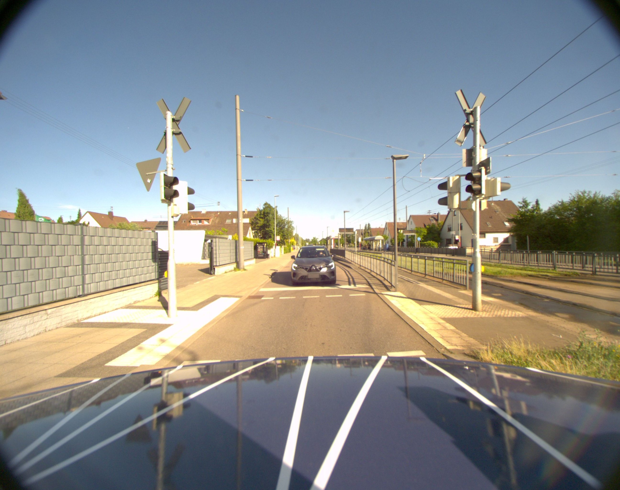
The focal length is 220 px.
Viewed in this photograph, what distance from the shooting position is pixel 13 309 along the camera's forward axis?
3.39 metres

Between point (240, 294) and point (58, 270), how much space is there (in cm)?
447

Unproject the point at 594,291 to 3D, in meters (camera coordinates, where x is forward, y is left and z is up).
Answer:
(7.13, -9.27, -1.44)

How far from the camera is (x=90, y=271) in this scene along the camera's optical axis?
460 cm

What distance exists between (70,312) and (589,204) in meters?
32.1

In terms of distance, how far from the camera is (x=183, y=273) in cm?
1275

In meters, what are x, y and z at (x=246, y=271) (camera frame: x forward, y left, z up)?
(13.45, 4.01, -1.50)

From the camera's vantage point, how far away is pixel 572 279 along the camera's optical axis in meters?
9.18

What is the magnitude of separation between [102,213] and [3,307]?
62146 mm

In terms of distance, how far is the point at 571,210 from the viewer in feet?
67.8

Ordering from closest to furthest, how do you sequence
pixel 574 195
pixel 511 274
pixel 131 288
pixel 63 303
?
pixel 63 303
pixel 131 288
pixel 511 274
pixel 574 195

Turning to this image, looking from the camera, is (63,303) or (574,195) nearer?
(63,303)

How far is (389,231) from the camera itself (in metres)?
77.0

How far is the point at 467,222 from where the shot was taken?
39.9 meters

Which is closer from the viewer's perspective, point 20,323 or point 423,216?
point 20,323

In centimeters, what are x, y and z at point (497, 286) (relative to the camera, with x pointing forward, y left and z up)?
(803, -686, -143)

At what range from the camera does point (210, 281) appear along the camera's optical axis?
9.94m

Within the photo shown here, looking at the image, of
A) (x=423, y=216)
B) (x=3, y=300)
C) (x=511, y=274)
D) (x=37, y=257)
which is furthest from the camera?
(x=423, y=216)

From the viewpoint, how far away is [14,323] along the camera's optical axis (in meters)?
3.39

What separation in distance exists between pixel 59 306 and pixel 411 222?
66.4 metres

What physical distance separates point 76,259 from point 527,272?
17.4m

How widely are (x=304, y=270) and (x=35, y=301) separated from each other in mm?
6331

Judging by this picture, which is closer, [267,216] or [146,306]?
[146,306]
